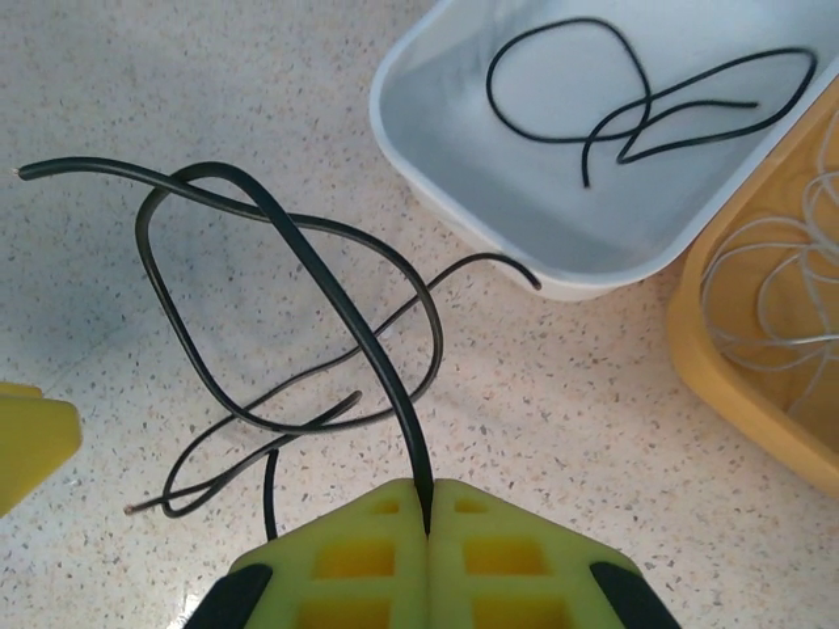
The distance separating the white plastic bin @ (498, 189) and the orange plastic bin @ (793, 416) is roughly 18.5 cm.
